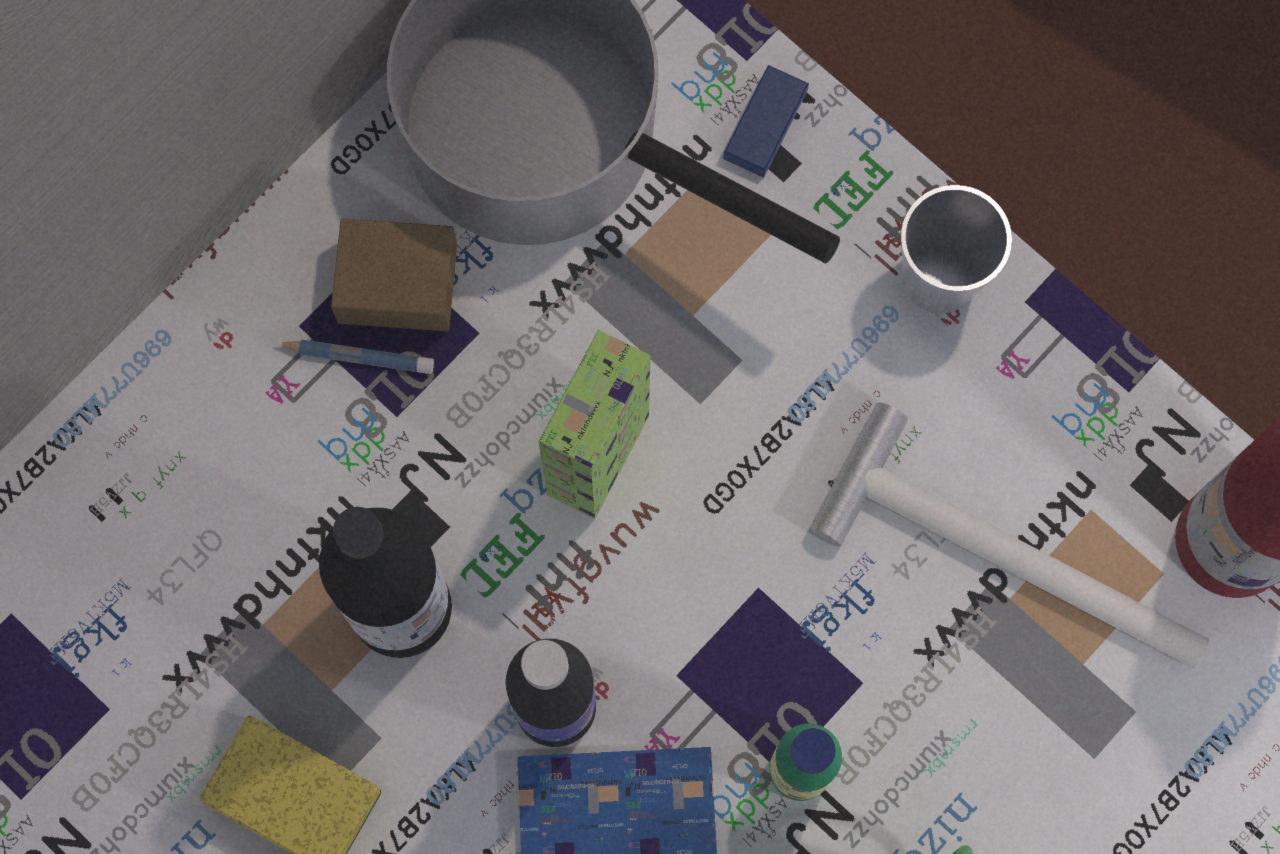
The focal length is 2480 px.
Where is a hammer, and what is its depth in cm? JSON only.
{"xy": [983, 539], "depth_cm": 183.0}
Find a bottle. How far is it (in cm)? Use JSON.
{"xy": [805, 762], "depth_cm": 168.1}
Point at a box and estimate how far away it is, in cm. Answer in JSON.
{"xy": [596, 424], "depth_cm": 169.0}
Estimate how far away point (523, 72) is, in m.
1.94
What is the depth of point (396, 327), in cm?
189.2
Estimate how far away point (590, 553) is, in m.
1.85
